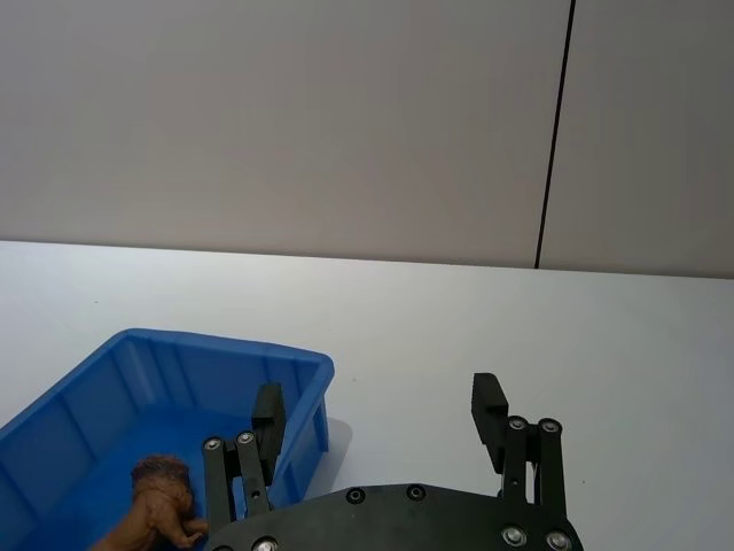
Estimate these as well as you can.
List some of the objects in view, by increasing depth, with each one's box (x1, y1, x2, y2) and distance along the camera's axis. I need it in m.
brown lion figurine: [91, 455, 208, 551], 0.272 m
blue plastic bin: [0, 329, 334, 551], 0.300 m

